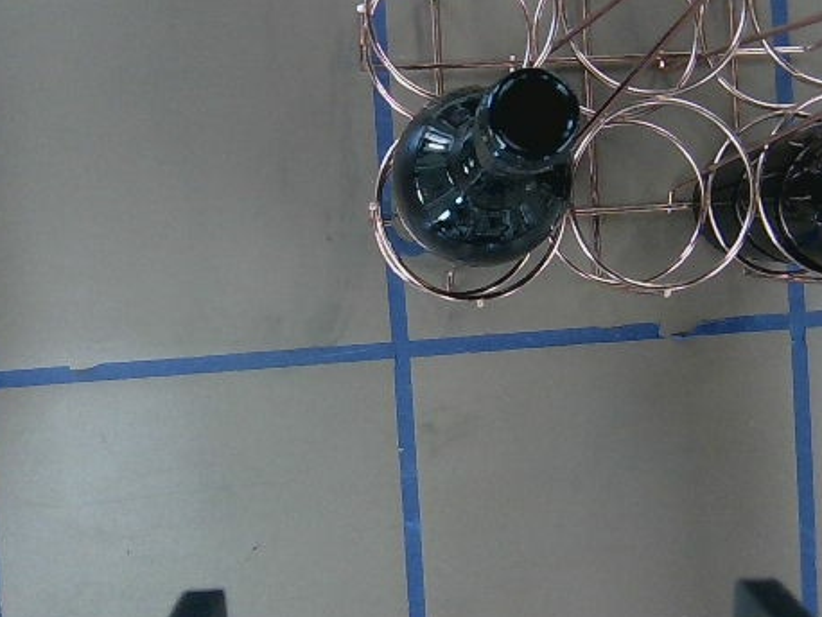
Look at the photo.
Estimate the bottle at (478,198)'s position minus the fingertip point, component-wise along the camera axes x forward, y left, z up, in centimetres.
Answer: (14.7, -1.1, 9.5)
